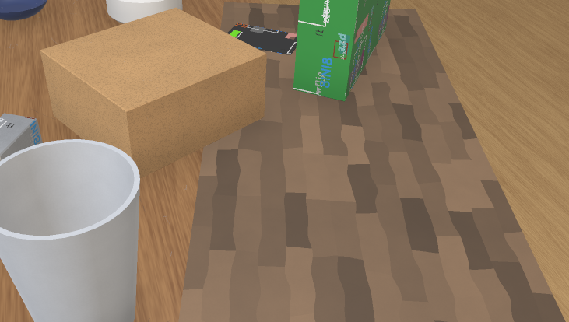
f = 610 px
**Question:** Camera distance of the point at (28, 243)? I need it in cm.
**Answer:** 28.6 cm.

**Question:** Say how far the bowl at (12, 2) is from the card at (265, 38). I need it in cm.
**Answer:** 32.0 cm.

**Question:** Where along the depth axis is the bowl at (12, 2), counting from the camera? I need it in cm.
**Answer:** 74.7 cm.

**Question:** Let me know the depth of the point at (385, 116). I need it in cm.
**Answer:** 59.1 cm.

**Question:** Camera distance of the card at (265, 38)? I need it in cm.
**Answer:** 71.3 cm.

